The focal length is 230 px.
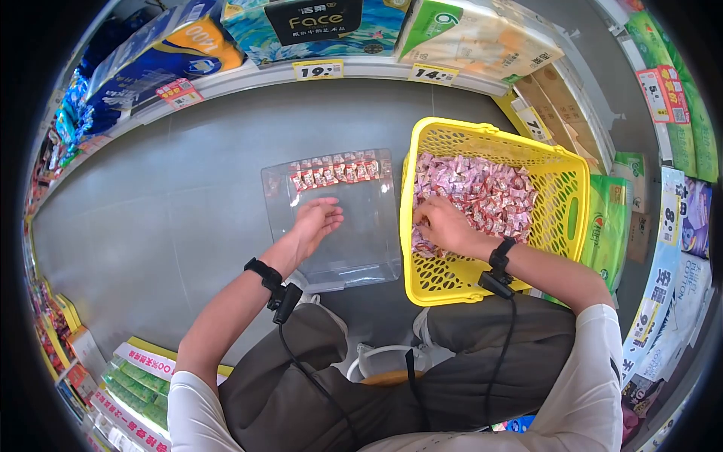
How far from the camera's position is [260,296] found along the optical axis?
0.982ft

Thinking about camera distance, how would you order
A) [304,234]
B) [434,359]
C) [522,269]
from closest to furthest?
[522,269], [304,234], [434,359]

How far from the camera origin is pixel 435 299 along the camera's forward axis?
380 mm

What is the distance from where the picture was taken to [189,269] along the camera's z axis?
2.071ft

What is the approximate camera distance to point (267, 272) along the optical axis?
31.2 centimetres

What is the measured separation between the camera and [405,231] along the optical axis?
0.34 metres

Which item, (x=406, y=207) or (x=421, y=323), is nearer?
(x=406, y=207)

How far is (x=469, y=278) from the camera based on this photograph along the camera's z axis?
1.454 feet

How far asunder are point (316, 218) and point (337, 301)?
0.988 feet

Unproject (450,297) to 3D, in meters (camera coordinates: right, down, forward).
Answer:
(0.134, 0.111, 0.386)

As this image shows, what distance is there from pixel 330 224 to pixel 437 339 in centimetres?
37.6

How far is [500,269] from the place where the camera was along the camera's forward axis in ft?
1.07

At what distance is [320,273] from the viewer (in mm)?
603

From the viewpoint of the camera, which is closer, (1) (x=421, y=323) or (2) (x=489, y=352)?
(2) (x=489, y=352)

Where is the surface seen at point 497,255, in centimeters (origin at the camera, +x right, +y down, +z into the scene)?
(19.8, 3.3, 33.5)

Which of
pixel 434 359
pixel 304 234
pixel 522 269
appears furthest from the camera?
pixel 434 359

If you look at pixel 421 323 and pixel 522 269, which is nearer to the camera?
pixel 522 269

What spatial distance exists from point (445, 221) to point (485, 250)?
0.10 m

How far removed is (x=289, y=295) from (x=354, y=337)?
0.39 meters

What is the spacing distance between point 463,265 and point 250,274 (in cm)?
43.4

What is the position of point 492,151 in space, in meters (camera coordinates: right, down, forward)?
(0.315, -0.222, 0.529)

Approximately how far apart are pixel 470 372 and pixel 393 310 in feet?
1.13

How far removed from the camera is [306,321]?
446 mm
